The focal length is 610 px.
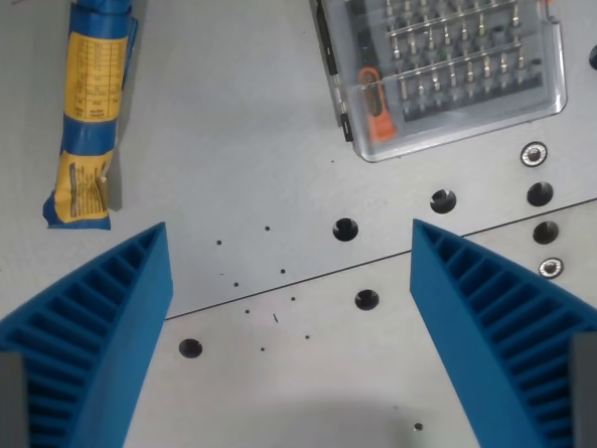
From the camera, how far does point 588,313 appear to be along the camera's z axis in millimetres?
103

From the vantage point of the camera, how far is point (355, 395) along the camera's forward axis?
500 mm

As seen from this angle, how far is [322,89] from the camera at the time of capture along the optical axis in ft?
1.29

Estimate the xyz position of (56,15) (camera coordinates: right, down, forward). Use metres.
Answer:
(-0.145, -0.125, 0.370)

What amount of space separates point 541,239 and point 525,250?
1.4cm

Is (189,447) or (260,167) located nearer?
(260,167)

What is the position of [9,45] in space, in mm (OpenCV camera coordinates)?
(-177, -109, 377)

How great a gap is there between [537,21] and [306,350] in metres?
0.28

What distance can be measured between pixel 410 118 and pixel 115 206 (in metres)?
0.21

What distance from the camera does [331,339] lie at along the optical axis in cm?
47.5

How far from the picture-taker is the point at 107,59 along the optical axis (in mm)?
348

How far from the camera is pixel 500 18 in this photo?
363 millimetres

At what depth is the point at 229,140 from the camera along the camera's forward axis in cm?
40.5

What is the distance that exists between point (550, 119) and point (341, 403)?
271mm

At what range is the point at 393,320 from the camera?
47.0 centimetres

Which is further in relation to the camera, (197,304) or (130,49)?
(197,304)

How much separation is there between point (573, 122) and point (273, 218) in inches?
8.28

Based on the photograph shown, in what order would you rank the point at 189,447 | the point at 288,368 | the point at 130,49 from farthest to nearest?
1. the point at 189,447
2. the point at 288,368
3. the point at 130,49

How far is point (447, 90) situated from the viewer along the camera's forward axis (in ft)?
1.24

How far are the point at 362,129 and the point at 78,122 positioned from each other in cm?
17.2

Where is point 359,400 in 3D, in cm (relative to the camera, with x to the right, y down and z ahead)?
(5.1, 14.5, 50.2)

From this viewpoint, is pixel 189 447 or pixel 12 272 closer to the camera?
pixel 12 272

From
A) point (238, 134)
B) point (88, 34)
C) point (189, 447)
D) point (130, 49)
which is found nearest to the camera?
point (88, 34)
